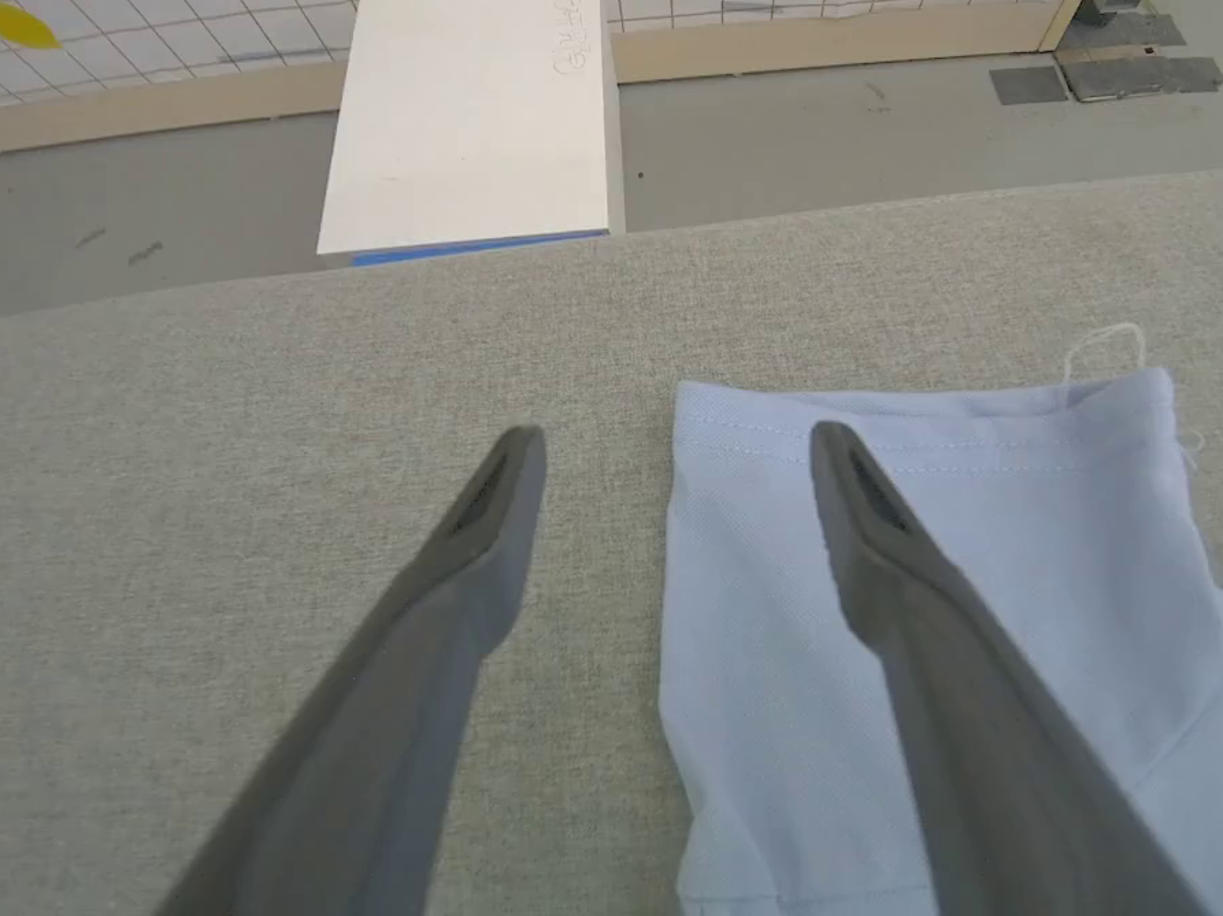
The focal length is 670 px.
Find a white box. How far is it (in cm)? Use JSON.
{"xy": [474, 147], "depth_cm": 51.6}
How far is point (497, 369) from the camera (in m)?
0.202
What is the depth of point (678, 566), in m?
0.169
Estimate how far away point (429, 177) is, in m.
0.508
